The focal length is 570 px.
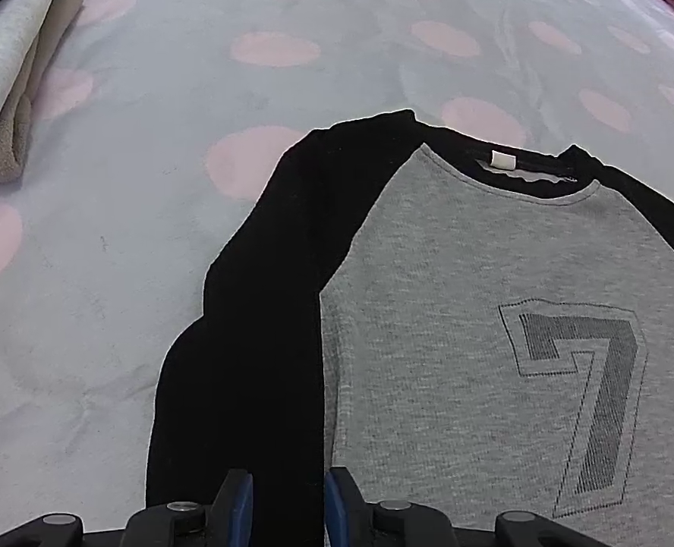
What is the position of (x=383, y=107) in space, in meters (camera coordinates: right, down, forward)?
(0.036, -0.127, 0.418)

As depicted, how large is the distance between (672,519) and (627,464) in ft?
0.140

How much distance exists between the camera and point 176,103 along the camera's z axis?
0.375 meters

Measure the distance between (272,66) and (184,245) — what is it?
0.202 m

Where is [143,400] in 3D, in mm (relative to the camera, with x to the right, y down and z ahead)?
(-86, 55, 236)

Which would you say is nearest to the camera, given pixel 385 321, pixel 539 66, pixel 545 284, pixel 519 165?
pixel 385 321

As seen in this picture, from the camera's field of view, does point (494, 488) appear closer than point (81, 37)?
Yes

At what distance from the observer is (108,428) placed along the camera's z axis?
225 millimetres

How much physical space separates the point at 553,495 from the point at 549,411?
0.149 ft

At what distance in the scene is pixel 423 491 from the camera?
0.227 metres

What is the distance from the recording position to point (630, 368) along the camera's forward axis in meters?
0.302

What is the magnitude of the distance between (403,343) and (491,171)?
0.173 metres

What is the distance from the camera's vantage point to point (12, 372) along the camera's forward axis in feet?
0.754

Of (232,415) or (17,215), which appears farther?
(17,215)

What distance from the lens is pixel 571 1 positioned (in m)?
0.748

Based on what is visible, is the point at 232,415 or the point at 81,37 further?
the point at 81,37

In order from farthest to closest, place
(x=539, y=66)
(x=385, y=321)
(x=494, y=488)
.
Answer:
(x=539, y=66) → (x=385, y=321) → (x=494, y=488)

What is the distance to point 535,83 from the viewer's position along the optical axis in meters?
0.512

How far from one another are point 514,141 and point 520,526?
390 mm

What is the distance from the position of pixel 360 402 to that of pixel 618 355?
0.553ft

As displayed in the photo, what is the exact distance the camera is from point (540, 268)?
0.335m

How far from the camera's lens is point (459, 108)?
0.443 meters

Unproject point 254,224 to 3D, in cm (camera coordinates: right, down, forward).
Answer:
(-4.3, -2.7, 29.8)
